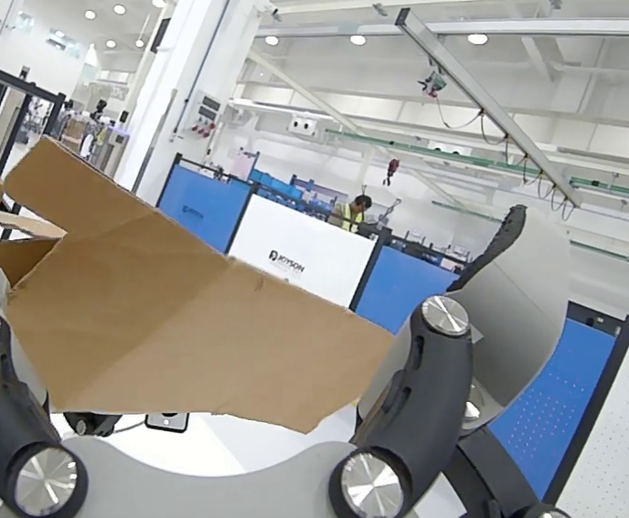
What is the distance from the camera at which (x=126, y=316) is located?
163 millimetres

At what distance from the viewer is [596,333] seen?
2.47 metres

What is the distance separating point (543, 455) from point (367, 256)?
1291 mm

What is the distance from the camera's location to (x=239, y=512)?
0.06 m

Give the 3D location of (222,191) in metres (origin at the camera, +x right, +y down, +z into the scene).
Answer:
(-0.803, -0.538, 3.615)

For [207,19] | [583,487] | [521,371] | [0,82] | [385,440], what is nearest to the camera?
[385,440]

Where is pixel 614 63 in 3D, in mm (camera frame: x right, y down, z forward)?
(3150, -2041, 4887)

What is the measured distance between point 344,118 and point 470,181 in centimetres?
172.9

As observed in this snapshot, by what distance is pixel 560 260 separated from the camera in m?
0.10

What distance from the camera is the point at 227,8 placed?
336.3 centimetres

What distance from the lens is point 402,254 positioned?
2854mm

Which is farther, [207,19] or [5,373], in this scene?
[207,19]

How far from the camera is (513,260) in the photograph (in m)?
0.10

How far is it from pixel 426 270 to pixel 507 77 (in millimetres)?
3840

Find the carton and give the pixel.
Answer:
(161, 318)

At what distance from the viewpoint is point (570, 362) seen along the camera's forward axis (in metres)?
2.49

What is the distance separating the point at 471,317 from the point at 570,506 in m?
2.76

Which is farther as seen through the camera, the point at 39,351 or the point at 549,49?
the point at 549,49
